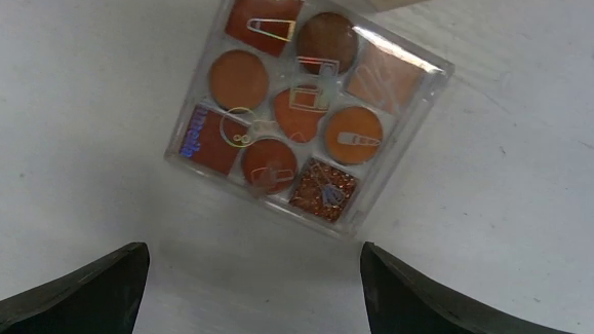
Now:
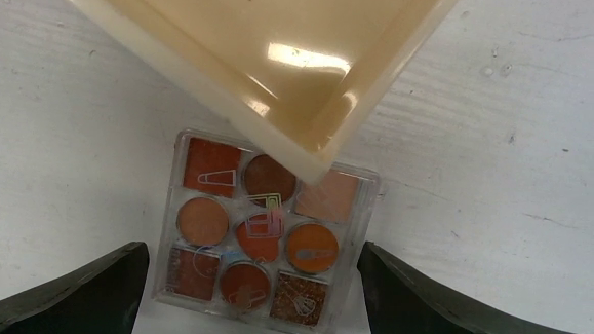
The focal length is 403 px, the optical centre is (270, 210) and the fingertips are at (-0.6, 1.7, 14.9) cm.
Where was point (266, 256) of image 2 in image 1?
[303, 132]
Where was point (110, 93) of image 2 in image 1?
out of view
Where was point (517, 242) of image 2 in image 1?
[563, 171]
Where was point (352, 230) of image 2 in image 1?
[400, 126]
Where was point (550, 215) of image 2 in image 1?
out of view
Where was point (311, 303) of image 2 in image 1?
[340, 194]
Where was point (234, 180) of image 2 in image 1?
[290, 34]
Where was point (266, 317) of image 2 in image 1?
[284, 203]
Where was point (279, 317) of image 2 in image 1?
[299, 206]
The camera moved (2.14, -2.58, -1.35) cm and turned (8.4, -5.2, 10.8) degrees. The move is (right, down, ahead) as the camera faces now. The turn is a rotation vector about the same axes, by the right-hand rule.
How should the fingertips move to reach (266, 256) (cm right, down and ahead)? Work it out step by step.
Same point in image 1: (303, 132)
Lens distortion: small
Without the rotation = (303, 132) rotated by (-8.4, 5.2, -10.8) degrees = (329, 183)
Disparity in y = 183 − 256 = -73 px
Pixels from centre = 183 − 210 = -27 px
Depth = (focal length × move down − pixels from centre × move ahead) ÷ disparity = (403 × (-2.58) − (-27) × (-1.35)) ÷ (-73) = (-1039.74 − 36.45) ÷ (-73) = -1076.19 ÷ (-73) = 14.7 cm
Right of the camera = (x − centre x) × depth ÷ focal length = (266 − 270) × 14.7 ÷ 403 = -0.1 cm
Down from the camera = (y − centre y) × depth ÷ focal length = (256 − 210) × 14.7 ÷ 403 = 1.7 cm
Offset = (right, down, depth) − fingertips = (-0.1, 1.7, 14.7) − (-0.6, 1.7, 14.9) = (0.5, 0.0, -0.2) cm
Between the fingers? yes
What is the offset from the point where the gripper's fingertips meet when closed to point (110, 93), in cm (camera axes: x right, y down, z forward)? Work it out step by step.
Same point in image 1: out of view, so can't triangulate
Depth ≈ 14.4 cm
Right of the camera = (x − centre x) × depth ÷ focal length = (110 − 270) × 14.4 ÷ 403 = -5.7 cm
Down from the camera = (y − centre y) × depth ÷ focal length = (93 − 210) × 14.4 ÷ 403 = -4.2 cm
Offset = (right, down, depth) − fingertips = (-5.7, -4.2, 14.4) − (-0.6, 1.7, 14.9) = (-5.1, -5.9, -0.5) cm
Between the fingers? no
